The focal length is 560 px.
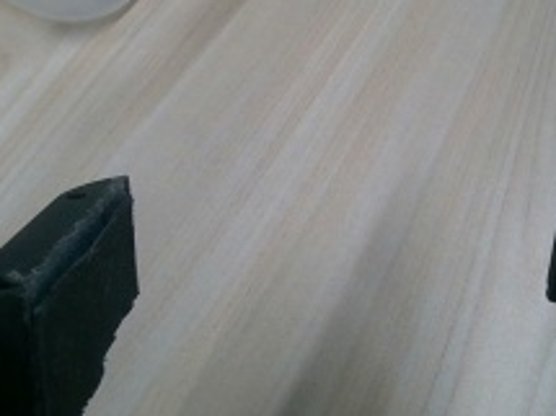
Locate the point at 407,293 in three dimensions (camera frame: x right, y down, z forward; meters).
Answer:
(0.034, 0.023, 0.149)

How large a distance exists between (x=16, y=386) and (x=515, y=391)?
119 mm

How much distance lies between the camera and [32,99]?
0.165 meters

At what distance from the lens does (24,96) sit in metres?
0.165

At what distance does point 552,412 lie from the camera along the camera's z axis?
139mm

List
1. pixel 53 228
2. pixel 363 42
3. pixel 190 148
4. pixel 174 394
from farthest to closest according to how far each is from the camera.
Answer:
pixel 363 42
pixel 190 148
pixel 174 394
pixel 53 228

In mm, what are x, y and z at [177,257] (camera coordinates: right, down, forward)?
(-26, 13, 149)

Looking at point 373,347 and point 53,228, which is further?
point 373,347

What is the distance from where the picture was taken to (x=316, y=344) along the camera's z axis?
0.467 feet

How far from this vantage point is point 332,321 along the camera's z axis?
145 mm

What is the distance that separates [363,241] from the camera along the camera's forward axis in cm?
15.5

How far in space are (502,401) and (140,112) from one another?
0.412 ft

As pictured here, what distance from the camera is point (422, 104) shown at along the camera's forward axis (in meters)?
0.175

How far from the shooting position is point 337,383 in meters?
0.139

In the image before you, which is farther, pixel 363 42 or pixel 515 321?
pixel 363 42

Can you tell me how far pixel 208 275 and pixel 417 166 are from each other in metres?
0.069

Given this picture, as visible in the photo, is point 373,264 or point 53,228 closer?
point 53,228

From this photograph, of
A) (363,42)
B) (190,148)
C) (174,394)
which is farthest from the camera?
(363,42)

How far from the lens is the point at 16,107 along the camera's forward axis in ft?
0.537

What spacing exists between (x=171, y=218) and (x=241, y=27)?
7.1 cm

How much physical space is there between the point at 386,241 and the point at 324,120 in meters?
0.042

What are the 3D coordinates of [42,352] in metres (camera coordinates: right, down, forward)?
(-0.027, 0.017, 0.067)

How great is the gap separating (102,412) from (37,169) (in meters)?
0.067
